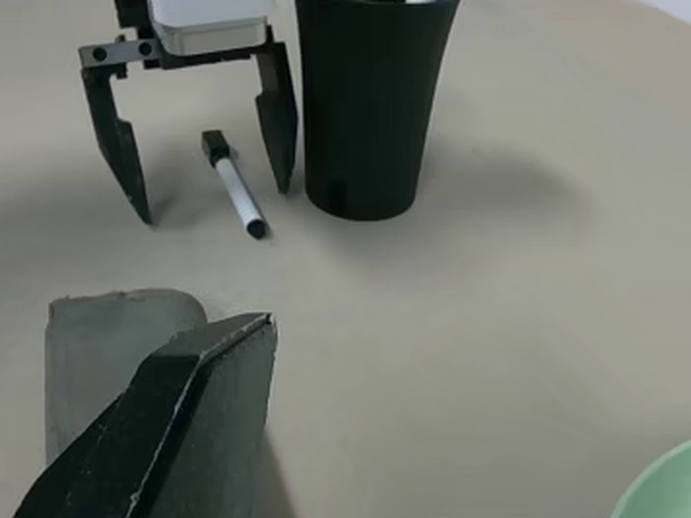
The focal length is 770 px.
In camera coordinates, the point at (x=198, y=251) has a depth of 0.35 metres.
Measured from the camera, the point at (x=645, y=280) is 0.36 metres away.
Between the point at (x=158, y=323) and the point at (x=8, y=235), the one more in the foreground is the point at (x=158, y=323).
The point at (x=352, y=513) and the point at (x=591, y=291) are 0.17 metres apart.
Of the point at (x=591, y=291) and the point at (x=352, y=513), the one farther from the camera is the point at (x=591, y=291).
